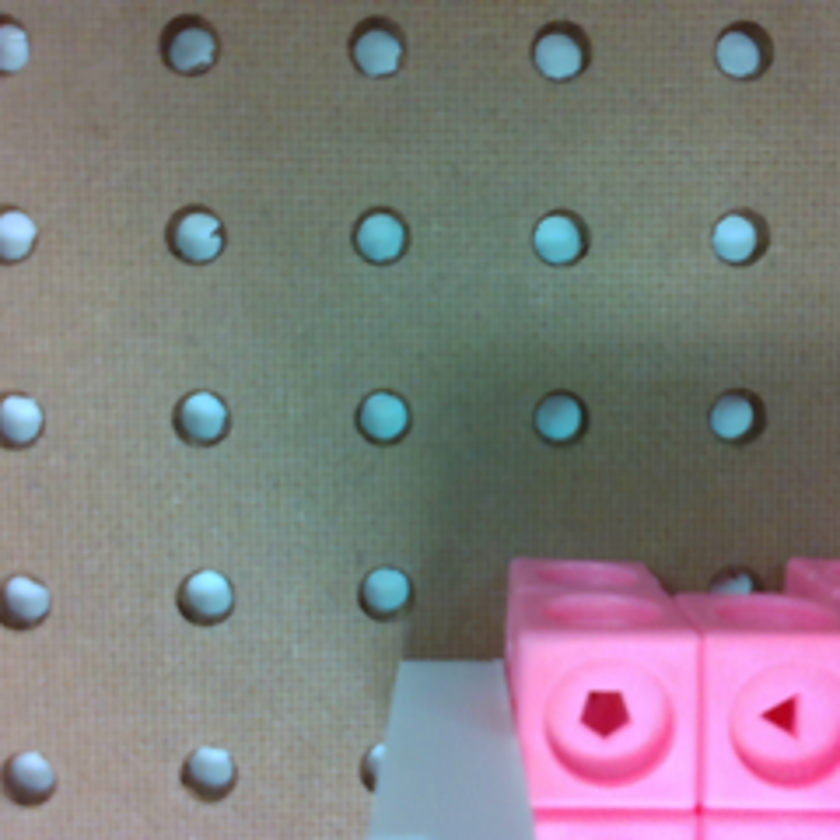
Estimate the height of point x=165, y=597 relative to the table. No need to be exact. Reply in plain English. Its height is 0 mm.
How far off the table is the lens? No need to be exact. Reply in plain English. It's 146 mm up.
